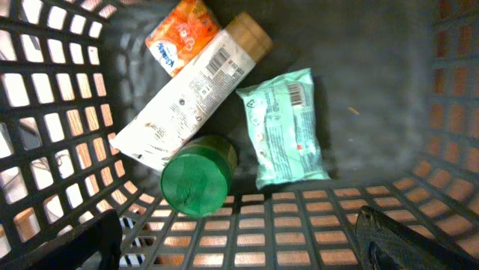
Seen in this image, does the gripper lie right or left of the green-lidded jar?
right
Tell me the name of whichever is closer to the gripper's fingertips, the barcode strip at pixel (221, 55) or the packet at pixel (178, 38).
barcode strip
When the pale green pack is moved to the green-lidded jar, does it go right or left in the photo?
left
